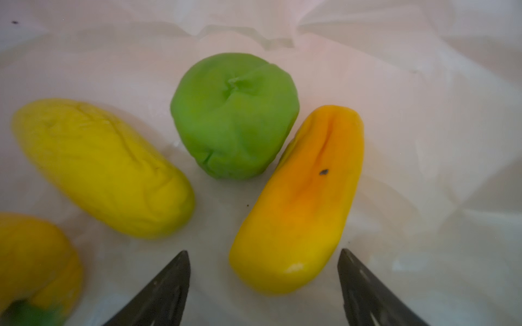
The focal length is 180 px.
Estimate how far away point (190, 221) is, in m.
0.124
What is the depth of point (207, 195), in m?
0.134
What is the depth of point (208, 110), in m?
0.093
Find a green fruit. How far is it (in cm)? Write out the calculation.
Location: (234, 105)
Edges: (177, 87), (284, 140)
Size in pixels = √((284 - 177)² + (140 - 87)²) = 119 px
True size ≈ 6.4 cm
Distance = focal length × true size / size in pixels = 180 × 6.4 / 119 = 9.7 cm
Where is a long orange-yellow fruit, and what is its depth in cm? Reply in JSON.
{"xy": [291, 230], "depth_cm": 8.9}
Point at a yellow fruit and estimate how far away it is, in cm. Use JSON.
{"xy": [86, 150], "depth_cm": 9.8}
